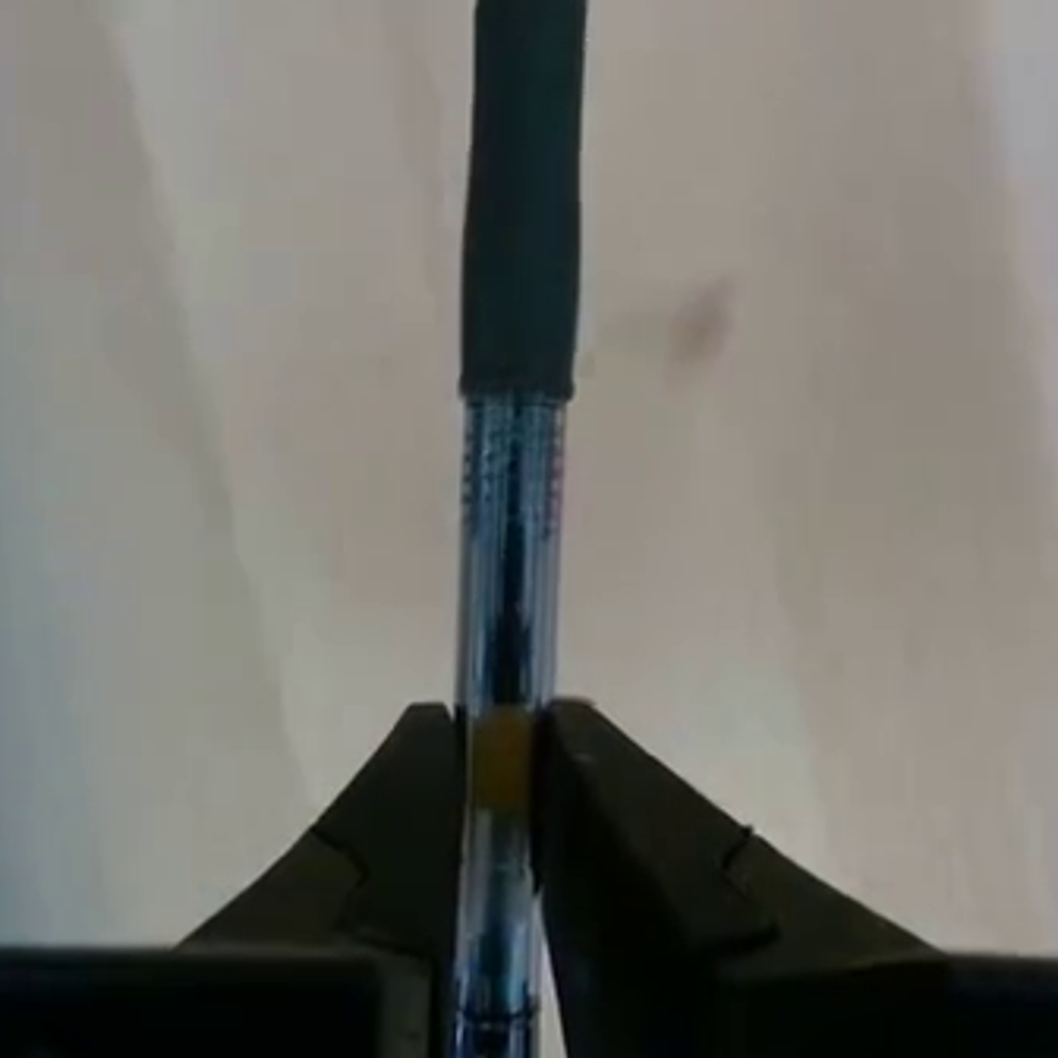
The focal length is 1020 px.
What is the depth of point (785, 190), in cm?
17.3
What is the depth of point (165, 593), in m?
0.201
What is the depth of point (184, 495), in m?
0.198
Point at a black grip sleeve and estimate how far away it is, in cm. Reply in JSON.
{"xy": [524, 209], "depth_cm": 9.8}
